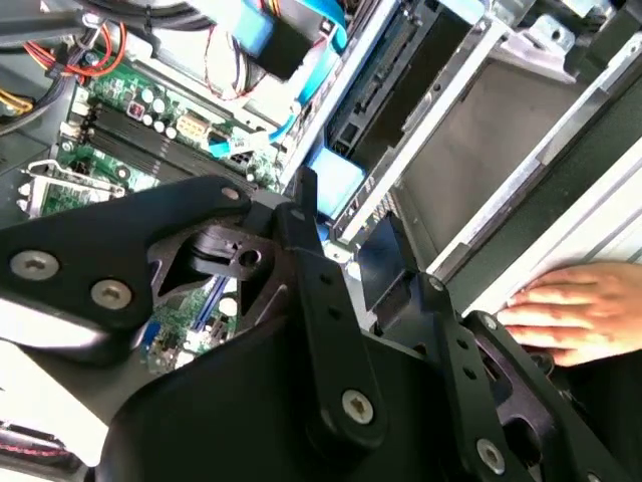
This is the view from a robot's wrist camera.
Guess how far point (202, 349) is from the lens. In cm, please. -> about 42.0 centimeters
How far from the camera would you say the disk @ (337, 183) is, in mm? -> about 172 millimeters
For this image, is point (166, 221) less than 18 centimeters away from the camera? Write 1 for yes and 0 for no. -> 1
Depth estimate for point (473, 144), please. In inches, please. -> about 9.7 inches
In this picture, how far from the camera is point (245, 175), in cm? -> about 31.8 centimeters
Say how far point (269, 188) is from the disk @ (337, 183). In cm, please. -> about 16.4 centimeters
